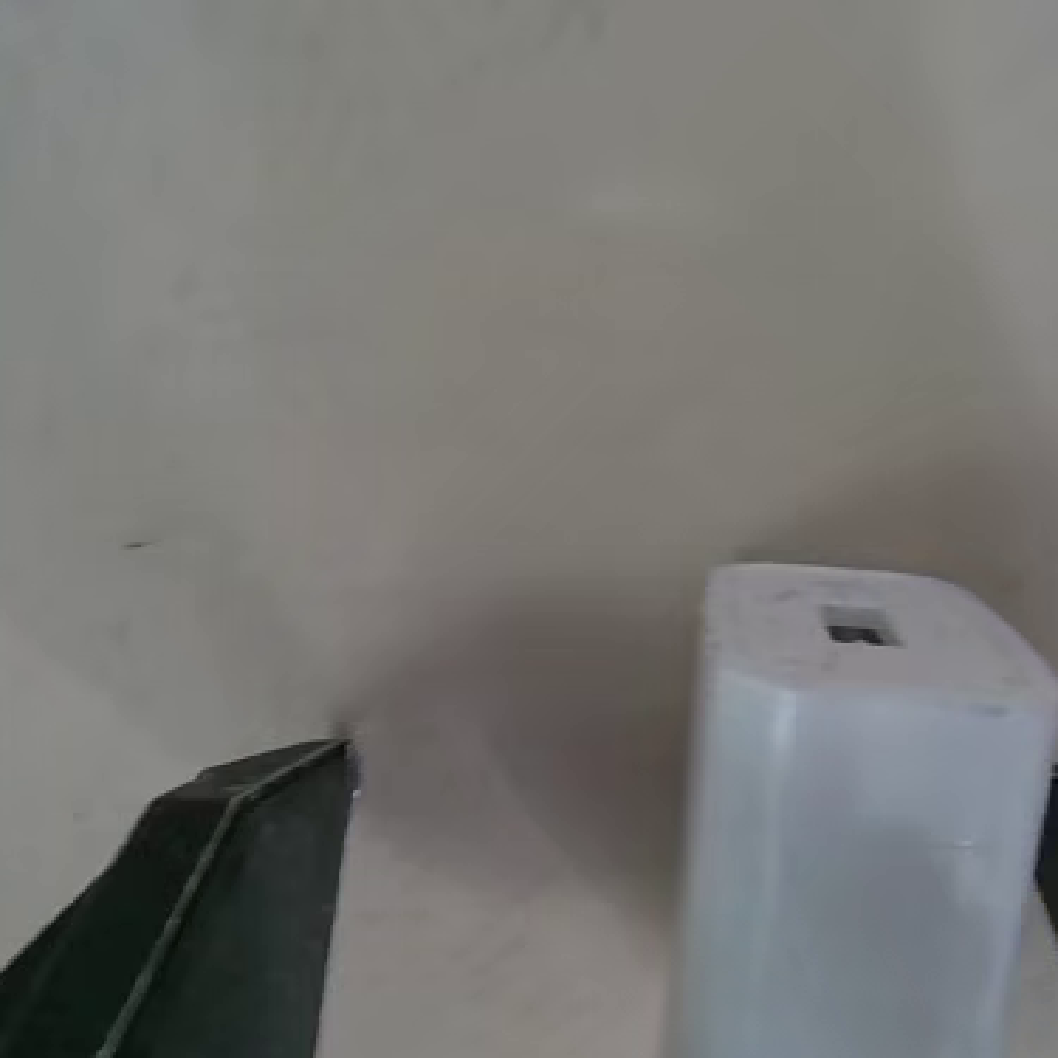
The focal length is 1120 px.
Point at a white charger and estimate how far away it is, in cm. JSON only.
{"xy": [876, 718], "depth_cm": 7.6}
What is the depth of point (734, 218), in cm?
9.1
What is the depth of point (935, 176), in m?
0.09
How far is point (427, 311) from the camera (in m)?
0.09
